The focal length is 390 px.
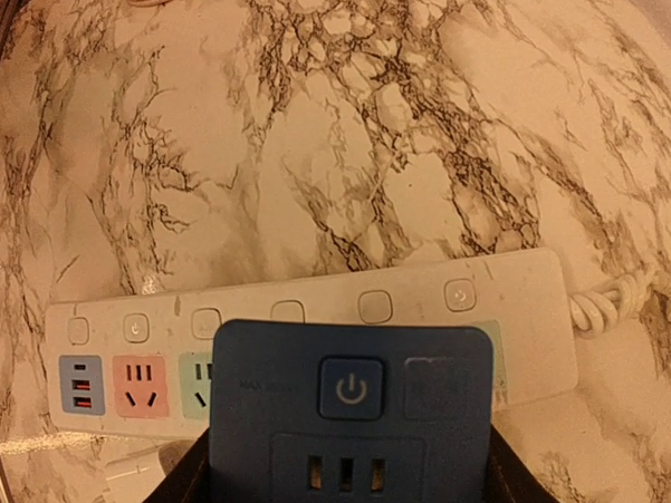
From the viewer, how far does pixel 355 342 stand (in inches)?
2.93

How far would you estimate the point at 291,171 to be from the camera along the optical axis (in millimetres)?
233

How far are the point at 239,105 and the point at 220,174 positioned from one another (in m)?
0.054

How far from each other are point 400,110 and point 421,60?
50 millimetres

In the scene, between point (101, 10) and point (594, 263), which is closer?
point (594, 263)

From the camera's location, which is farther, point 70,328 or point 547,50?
point 547,50

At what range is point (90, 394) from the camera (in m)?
0.175

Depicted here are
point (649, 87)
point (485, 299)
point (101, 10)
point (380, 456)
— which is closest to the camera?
point (380, 456)

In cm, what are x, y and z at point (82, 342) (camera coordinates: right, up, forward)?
(-14.3, -5.2, 18.2)

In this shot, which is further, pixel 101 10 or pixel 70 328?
pixel 101 10

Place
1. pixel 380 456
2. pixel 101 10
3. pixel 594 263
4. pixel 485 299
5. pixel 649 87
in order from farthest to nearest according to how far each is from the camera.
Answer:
pixel 101 10 → pixel 649 87 → pixel 594 263 → pixel 485 299 → pixel 380 456

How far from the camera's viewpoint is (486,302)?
178 millimetres

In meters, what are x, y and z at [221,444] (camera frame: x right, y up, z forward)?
(-0.023, -0.039, 0.070)

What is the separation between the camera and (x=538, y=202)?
220mm

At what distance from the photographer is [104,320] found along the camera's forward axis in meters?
0.185

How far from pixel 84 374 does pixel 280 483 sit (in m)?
0.172

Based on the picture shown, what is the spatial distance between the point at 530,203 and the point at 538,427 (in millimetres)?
136

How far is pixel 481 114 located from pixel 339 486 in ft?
0.792

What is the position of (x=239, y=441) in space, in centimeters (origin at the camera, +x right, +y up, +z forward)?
(-1.9, -3.8, 7.0)

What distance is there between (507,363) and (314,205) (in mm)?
138

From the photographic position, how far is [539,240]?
214 millimetres

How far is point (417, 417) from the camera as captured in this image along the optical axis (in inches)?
2.74

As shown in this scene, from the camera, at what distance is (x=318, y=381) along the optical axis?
0.073m
